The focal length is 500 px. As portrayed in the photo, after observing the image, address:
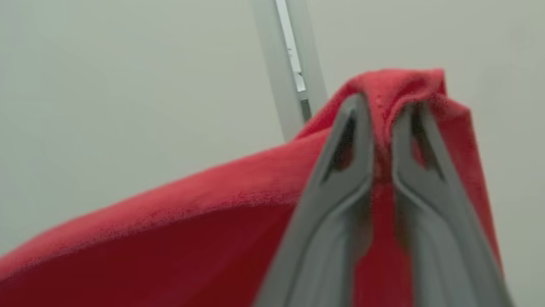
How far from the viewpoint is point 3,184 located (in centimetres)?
97.7

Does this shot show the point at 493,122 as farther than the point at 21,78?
No

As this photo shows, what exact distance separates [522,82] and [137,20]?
618mm

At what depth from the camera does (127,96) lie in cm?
87.8

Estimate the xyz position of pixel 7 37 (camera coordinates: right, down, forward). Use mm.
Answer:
(-457, -205, 940)

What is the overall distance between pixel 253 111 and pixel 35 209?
42.6cm

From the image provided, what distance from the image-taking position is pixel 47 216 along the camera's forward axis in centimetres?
95.7

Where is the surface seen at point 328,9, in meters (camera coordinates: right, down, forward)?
(0.083, -0.219, 0.753)

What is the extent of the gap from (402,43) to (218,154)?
0.34 meters

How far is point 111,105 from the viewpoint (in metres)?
0.89

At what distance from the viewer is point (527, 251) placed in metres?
0.71

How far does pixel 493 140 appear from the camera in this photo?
27.59 inches

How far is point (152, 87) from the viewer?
33.94 inches

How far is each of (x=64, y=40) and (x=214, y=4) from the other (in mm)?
275

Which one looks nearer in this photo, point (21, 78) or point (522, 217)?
point (522, 217)

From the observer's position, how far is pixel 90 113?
35.62 inches

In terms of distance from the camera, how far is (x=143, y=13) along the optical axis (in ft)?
2.79

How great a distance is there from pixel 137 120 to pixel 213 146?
139 mm

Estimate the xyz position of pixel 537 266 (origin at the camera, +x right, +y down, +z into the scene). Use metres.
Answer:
(0.379, 0.167, 0.708)

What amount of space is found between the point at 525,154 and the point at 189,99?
525 mm
